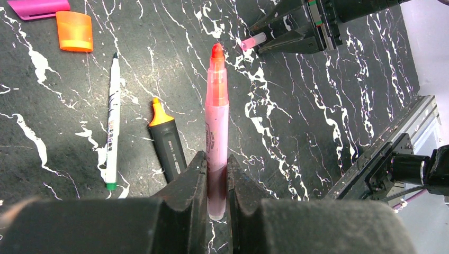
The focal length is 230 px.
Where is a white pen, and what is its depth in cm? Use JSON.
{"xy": [114, 88], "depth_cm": 22.2}
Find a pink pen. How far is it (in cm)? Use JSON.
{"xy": [217, 102], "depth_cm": 10.4}
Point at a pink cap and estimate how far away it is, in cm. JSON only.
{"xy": [30, 13], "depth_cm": 19.0}
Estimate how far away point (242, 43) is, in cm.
30.6
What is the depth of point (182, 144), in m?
0.266
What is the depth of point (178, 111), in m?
0.264
